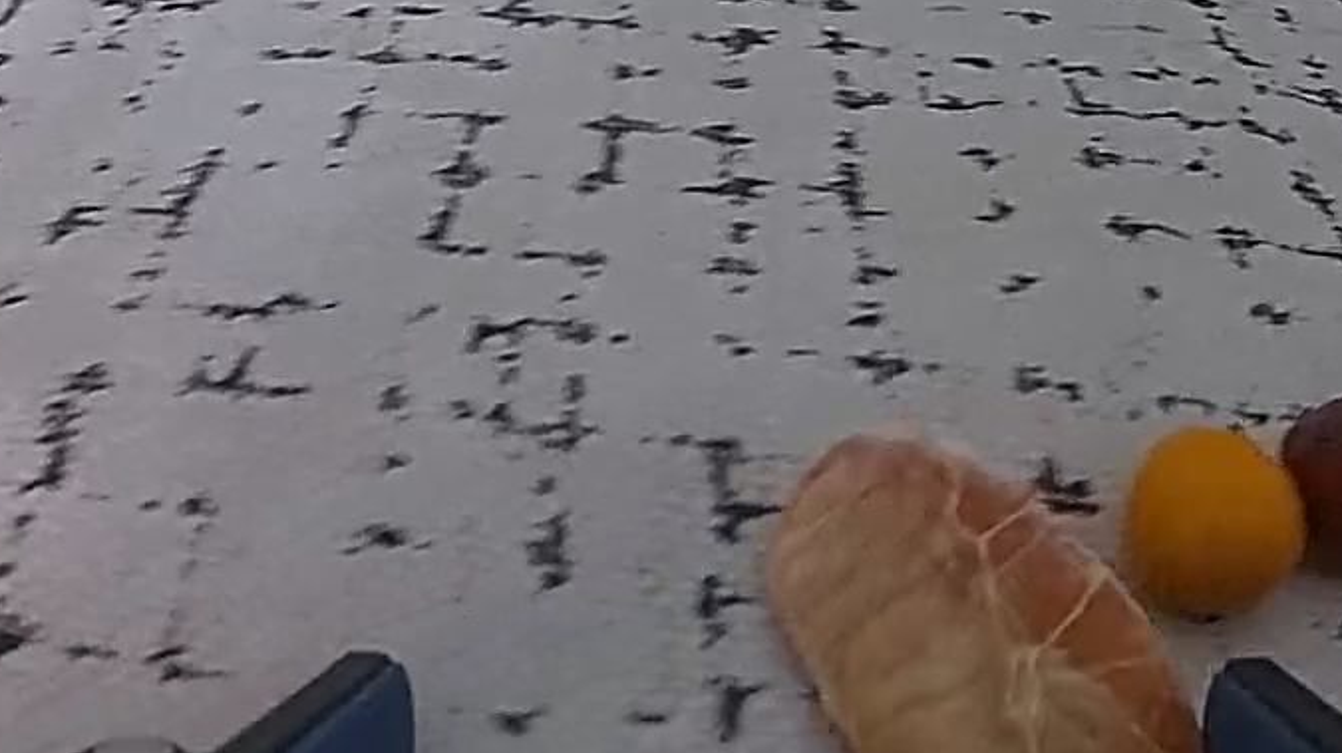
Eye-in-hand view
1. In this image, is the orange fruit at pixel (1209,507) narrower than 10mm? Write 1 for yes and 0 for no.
0
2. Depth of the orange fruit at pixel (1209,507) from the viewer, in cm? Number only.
18.2
